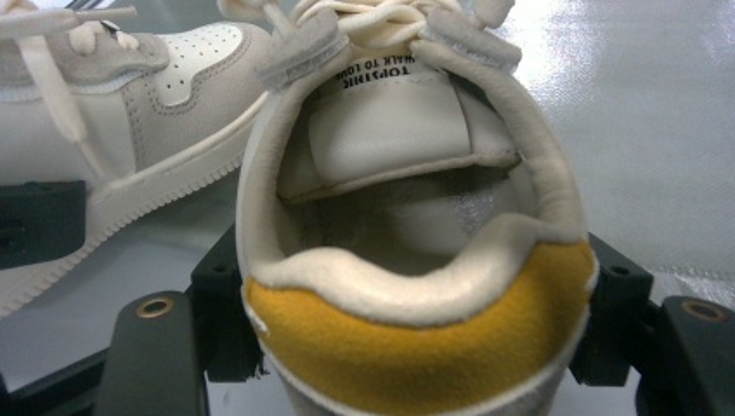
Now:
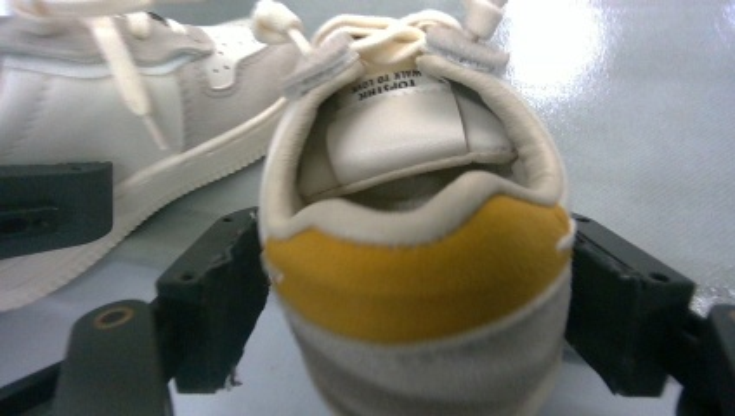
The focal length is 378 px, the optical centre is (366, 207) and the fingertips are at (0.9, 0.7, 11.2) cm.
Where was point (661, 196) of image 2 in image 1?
[635, 189]
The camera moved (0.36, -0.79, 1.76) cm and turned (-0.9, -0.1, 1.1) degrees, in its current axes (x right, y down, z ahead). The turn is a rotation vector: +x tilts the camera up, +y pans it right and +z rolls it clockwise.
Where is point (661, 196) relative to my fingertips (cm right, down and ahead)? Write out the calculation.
Same point in image 1: (635, 189)
Lens distortion: small
Corrected for the turn = (635, 189) rotated by (0.9, 0.1, -1.1) degrees = (636, 178)
Shift in x = 636 - 661 = -25 px
Pixels from centre = 636 - 366 = 270 px
Depth = (focal length * move right - pixels from centre * move ahead) / shift = (378 * 0.36 - 270 * 1.76) / (-25) = (136.08 - 475.2) / (-25) = -339.12 / (-25) = 13.6 cm
Right of the camera = (x - centre x) * depth / focal length = (661 - 366) * 13.6 / 378 = 10.6 cm
Down from the camera = (y - centre y) * depth / focal length = (196 - 207) * 13.6 / 378 = -0.4 cm
From the fingertips = (right, down, depth) - fingertips = (10.6, -0.4, 13.6) - (0.9, 0.7, 11.2) = (9.7, -1.1, 2.4) cm
Would closing now pinch that exact spot? no
